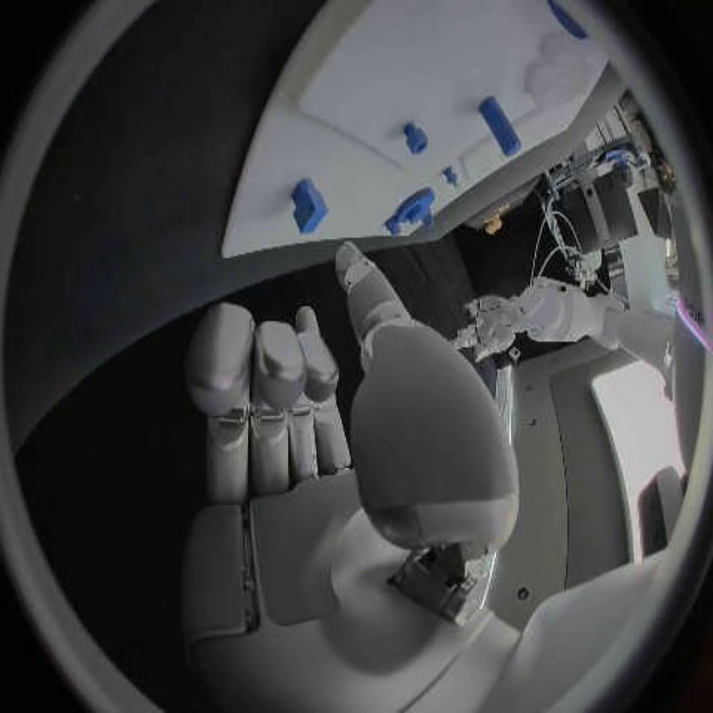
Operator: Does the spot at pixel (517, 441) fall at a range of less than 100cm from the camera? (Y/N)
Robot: N
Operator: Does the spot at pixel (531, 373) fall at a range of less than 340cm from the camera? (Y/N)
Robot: Y
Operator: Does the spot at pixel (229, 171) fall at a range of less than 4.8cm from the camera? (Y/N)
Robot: N
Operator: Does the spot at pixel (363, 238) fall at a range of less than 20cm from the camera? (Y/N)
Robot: N
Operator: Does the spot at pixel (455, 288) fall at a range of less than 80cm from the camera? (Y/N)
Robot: N
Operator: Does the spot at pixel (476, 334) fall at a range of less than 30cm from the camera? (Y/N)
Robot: N
